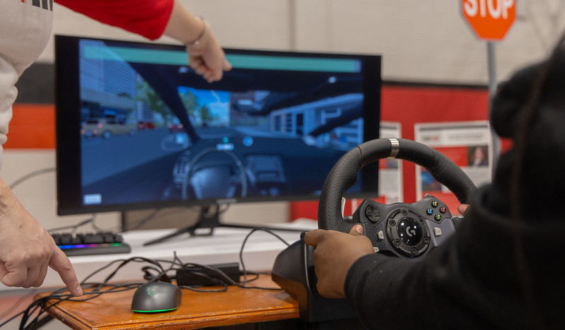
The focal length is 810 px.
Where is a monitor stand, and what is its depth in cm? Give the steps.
Pixel: (211, 225)
Opposite edges: (143, 243), (307, 229)
Span in pixels = √((307 − 143)² + (243 − 229)²) = 165 px
True span ≈ 41.5 cm
Depth = focal length × true span / span in pixels = 810 × 41.5 / 165 = 203.7 cm
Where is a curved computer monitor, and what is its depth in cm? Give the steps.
Pixel: (205, 126)
Opposite edges: (58, 131), (377, 117)
Span in pixels = √((377 − 58)² + (131 − 117)²) = 319 px
True span ≈ 76.5 cm
Depth = focal length × true span / span in pixels = 810 × 76.5 / 319 = 194.2 cm
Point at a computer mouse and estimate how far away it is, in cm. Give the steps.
Pixel: (156, 297)
Opposite edges: (131, 302), (182, 294)
Span in pixels = √((182 − 131)² + (302 − 294)²) = 52 px
True span ≈ 8.5 cm
Depth = focal length × true span / span in pixels = 810 × 8.5 / 52 = 132.4 cm
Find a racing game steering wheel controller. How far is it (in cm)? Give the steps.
Pixel: (374, 220)
Opposite edges: (286, 291), (449, 160)
Span in pixels = √((449 − 286)² + (291 − 160)²) = 209 px
True span ≈ 34.9 cm
Depth = focal length × true span / span in pixels = 810 × 34.9 / 209 = 135.3 cm
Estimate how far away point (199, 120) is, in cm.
192.2
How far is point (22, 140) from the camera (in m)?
2.81
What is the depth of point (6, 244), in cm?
122.7
